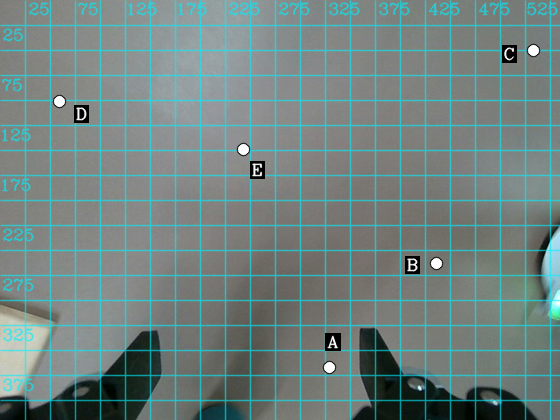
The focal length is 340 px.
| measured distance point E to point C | 43.2 centimeters |
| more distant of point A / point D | Point A |
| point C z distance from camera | 47.2 centimeters |
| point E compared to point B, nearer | Point E |
